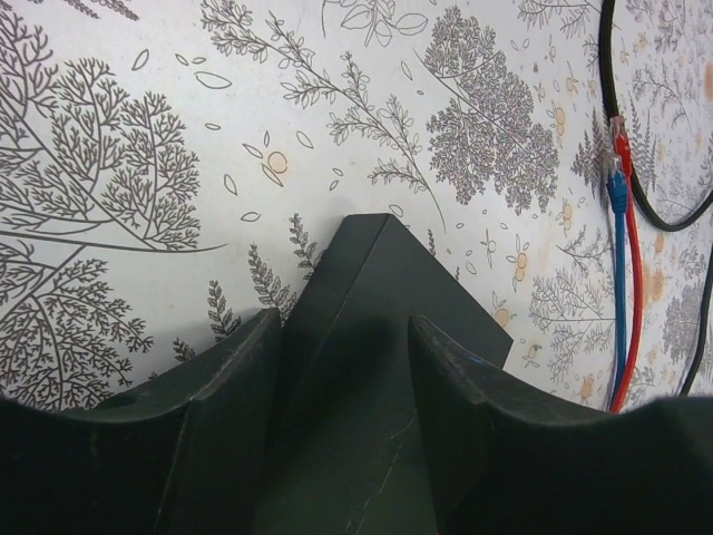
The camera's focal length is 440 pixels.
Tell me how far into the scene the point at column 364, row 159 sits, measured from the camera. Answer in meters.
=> Estimated at 0.174 meters.
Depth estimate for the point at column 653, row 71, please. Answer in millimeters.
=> 357 millimeters, roughly.
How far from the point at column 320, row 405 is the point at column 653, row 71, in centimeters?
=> Approximately 40.0 centimeters.
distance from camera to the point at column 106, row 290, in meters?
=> I'd say 0.120 meters.
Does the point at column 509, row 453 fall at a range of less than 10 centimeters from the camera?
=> Yes.
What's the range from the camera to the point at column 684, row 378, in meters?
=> Depth: 0.475 meters.
